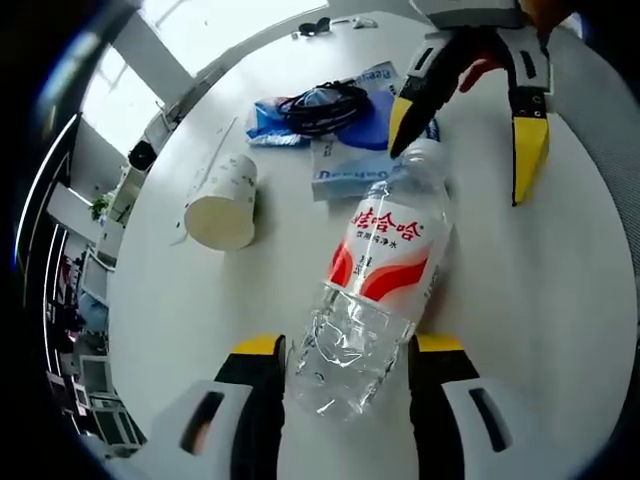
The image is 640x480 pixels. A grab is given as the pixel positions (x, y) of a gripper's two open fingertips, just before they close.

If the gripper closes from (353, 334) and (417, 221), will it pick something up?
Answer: No

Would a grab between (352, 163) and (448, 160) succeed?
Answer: No

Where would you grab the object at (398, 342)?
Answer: [[334, 250], [448, 304]]

